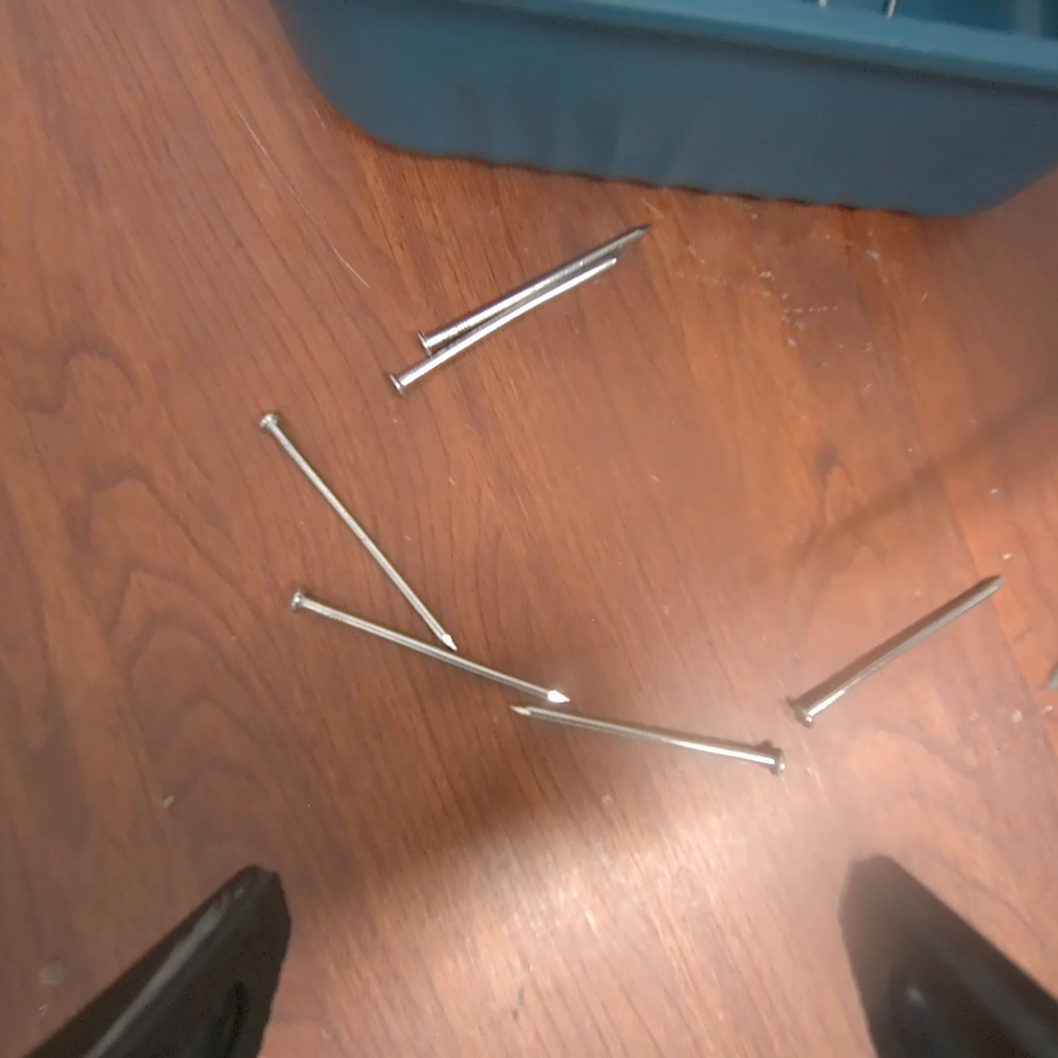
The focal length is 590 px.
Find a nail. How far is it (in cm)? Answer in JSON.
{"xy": [270, 420], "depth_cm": 15.7}
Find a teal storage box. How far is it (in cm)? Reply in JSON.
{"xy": [922, 108], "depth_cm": 12.8}
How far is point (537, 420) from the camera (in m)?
0.168
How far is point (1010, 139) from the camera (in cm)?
13.6
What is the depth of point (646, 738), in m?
0.164
